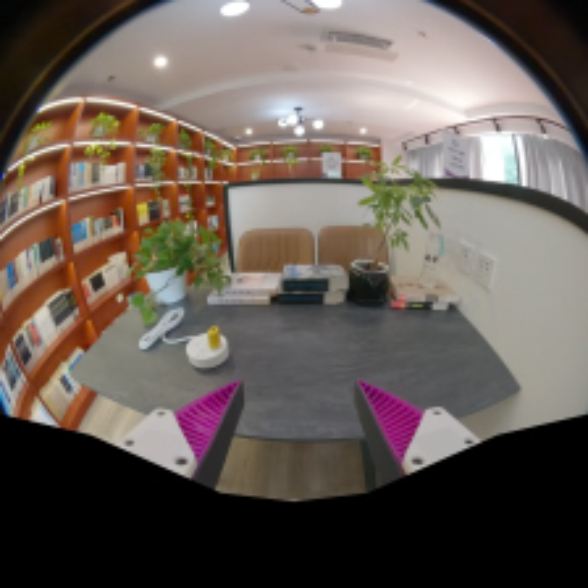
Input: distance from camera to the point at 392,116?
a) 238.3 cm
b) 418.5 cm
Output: a
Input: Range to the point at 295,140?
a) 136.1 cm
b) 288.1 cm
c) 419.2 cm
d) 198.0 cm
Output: c
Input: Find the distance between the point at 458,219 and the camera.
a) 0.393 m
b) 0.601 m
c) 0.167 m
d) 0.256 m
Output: b
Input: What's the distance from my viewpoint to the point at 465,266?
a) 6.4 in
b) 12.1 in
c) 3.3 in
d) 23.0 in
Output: d
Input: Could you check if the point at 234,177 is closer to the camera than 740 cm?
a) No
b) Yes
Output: b
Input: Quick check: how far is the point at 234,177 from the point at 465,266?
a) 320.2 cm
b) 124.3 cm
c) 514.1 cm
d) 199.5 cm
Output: c
